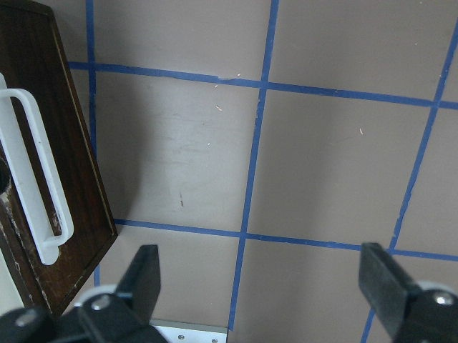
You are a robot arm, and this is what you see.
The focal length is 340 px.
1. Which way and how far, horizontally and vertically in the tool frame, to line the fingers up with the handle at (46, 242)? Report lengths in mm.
left by 212, down by 76
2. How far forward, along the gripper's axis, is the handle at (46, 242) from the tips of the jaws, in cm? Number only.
17.4
